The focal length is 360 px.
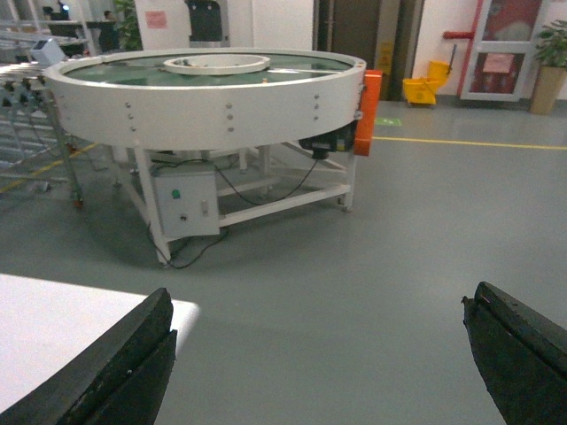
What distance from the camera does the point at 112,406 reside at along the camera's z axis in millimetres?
71

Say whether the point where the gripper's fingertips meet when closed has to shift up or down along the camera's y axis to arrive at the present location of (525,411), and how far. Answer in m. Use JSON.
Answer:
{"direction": "down", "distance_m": 0.021}

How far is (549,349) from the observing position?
0.240ft

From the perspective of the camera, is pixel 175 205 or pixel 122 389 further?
pixel 175 205

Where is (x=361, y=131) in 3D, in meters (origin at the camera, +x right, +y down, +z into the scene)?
(0.346, -0.451, 1.790)

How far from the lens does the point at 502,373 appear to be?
0.09m

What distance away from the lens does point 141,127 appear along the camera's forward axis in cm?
134.8

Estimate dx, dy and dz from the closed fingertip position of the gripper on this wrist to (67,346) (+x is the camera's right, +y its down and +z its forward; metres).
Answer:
(-0.259, 0.118, 0.296)

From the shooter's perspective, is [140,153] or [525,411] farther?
[140,153]

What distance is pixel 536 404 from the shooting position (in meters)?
0.08

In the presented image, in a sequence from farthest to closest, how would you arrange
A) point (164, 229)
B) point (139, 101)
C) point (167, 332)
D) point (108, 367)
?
point (164, 229) → point (139, 101) → point (167, 332) → point (108, 367)

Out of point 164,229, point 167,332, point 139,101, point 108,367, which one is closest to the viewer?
point 108,367

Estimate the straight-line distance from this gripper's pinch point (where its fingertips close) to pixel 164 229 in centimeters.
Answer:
161.2

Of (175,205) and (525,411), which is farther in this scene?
(175,205)

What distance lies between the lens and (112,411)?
0.07 metres

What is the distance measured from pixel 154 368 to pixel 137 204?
6.492ft

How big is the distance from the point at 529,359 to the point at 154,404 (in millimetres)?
90

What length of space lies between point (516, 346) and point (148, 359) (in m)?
0.09

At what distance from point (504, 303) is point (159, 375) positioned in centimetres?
8.9

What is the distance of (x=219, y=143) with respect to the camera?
1.38m

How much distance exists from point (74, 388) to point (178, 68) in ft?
6.46

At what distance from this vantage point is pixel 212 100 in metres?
1.31

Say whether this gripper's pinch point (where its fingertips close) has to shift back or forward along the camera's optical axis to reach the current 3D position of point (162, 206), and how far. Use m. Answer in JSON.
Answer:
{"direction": "forward", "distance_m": 1.445}

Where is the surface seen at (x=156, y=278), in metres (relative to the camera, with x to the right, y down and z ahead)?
(-0.621, 0.263, 1.636)

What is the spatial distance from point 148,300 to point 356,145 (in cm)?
180.5

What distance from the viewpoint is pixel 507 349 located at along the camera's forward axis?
3.40 inches

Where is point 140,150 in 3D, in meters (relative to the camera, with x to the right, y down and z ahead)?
(-0.597, -0.282, 1.406)
